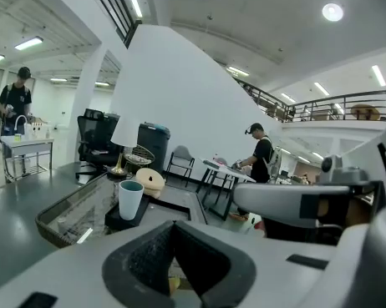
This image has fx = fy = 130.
Report the depth value at the cup at (130, 198). Answer in a sentence. -> The cup at (130, 198) sits 0.34 m from the camera.
pixel (190, 107) further than 4 m from cam
Reply YES or NO. -> NO.
What depth would a depth sensor at the camera report for pixel (84, 226)? Answer in a sentence. -> The photo places pixel (84, 226) at a depth of 0.27 m.
Distance, the cup at (130, 198) to pixel (273, 105)? Answer in a sentence. -> In the real scene, the cup at (130, 198) and pixel (273, 105) are separated by 6.32 m, point to point.
What's the length of the vector from pixel (185, 51) to pixel (190, 107)? Answer in a sentence. -> Measured in 3D, the distance from pixel (185, 51) to pixel (190, 107) is 1.42 m.
Let me know whether pixel (204, 125) is farther from the camera than 7 m. Reply YES or NO. -> NO.
Estimate the camera's range to pixel (211, 156). Answer in a sentence. -> From the viewpoint of this photo, pixel (211, 156) is 3.01 m away.
Compute the depth of pixel (173, 136) in camera coordinates. Answer in a sentence. -> In camera coordinates, pixel (173, 136) has a depth of 2.81 m.
